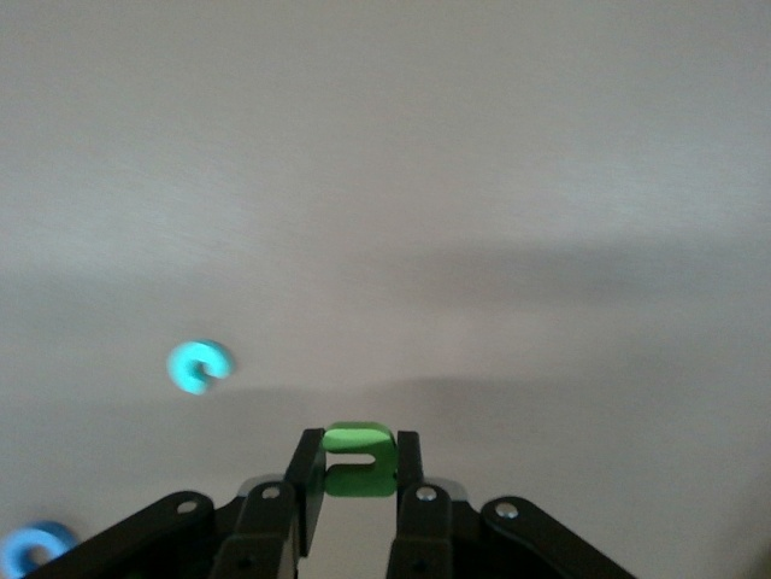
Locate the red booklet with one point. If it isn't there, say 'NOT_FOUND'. NOT_FOUND
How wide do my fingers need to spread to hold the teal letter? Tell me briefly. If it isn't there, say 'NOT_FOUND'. The width of the teal letter is 2.9 centimeters.
